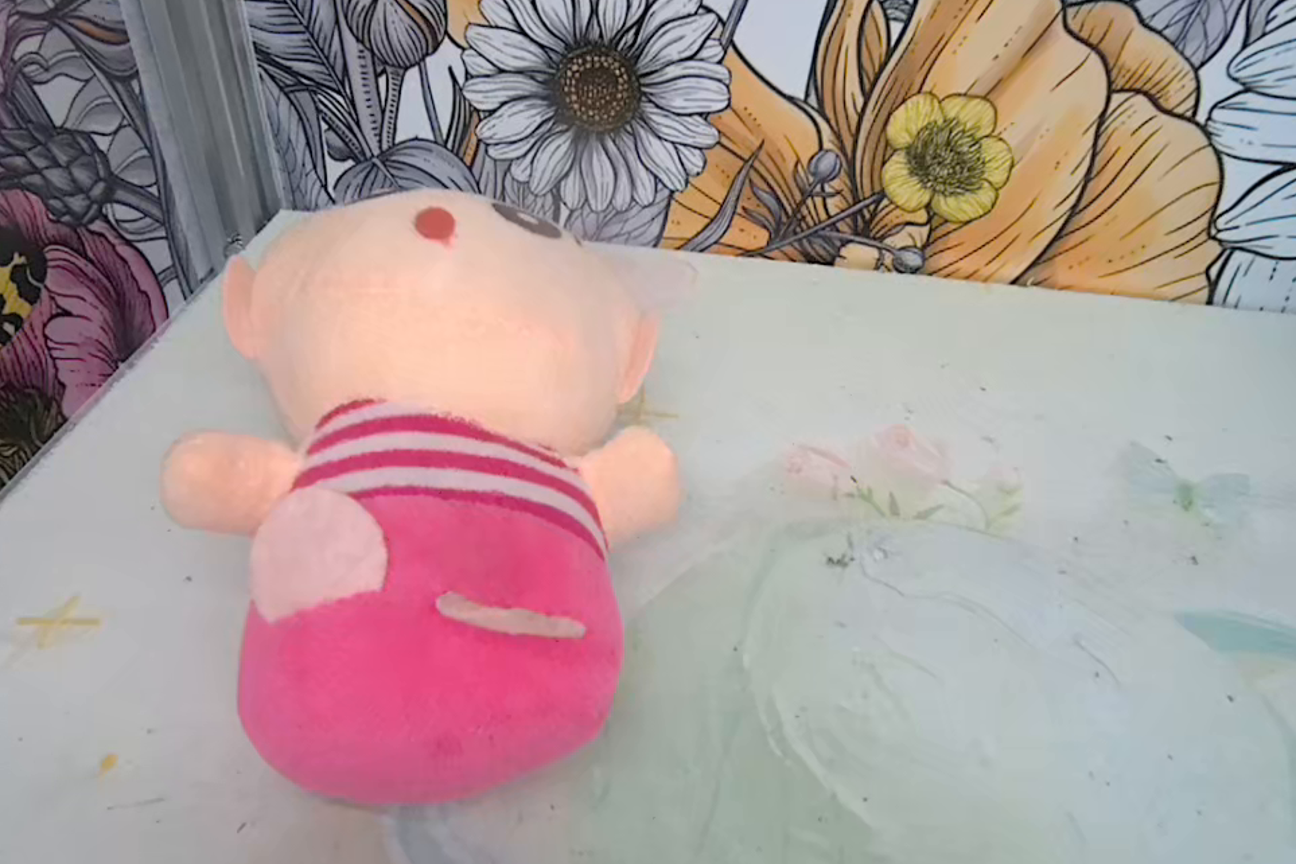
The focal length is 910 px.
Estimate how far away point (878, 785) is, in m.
0.23
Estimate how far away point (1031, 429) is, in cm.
33.6
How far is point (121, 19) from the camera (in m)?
0.39
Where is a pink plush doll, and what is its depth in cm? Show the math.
Position in the image: (446, 341)
Edges: (323, 793), (508, 208)
Size in pixels = √((508 - 323)² + (793 - 208)²) = 614 px
Real size ≈ 14.8 cm
Depth = focal length × real size / size in pixels = 910 × 14.8 / 614 = 21.9 cm
